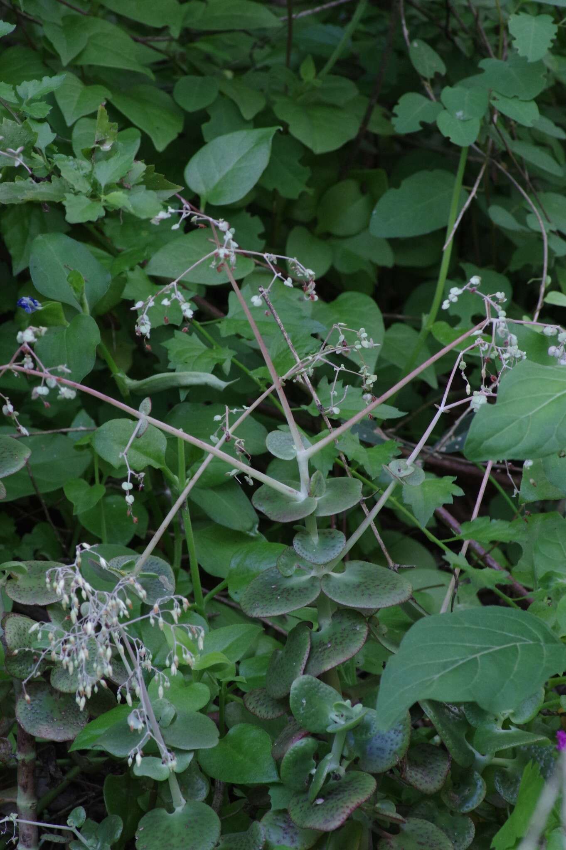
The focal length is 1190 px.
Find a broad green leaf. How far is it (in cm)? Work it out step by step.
Position in the image: (470, 660)
Edges: (381, 681), (560, 642)
Size in pixels = sqrt((560 - 381)**2 + (681 - 642)**2) = 183 px
True size ~ 7.0 cm
Distance = focal length * true size / size in pixels = 1190 * 7.0 / 183 = 45.5 cm
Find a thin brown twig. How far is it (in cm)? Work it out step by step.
Position in the image: (481, 552)
Edges: (436, 508), (532, 600)
Size in pixels = sqrt((532 - 436)**2 + (600 - 508)**2) = 133 px
True size ~ 7.2 cm
Distance = focal length * true size / size in pixels = 1190 * 7.2 / 133 = 64.4 cm
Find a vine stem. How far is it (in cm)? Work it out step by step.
Position in the image: (444, 264)
Edges: (409, 372), (467, 149)
Size in pixels = sqrt((467 - 409)**2 + (372 - 149)**2) = 230 px
True size ~ 13.4 cm
Distance = focal length * true size / size in pixels = 1190 * 13.4 / 230 = 69.3 cm
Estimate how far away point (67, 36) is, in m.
0.700
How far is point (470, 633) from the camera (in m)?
0.466
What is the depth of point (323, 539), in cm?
50.1
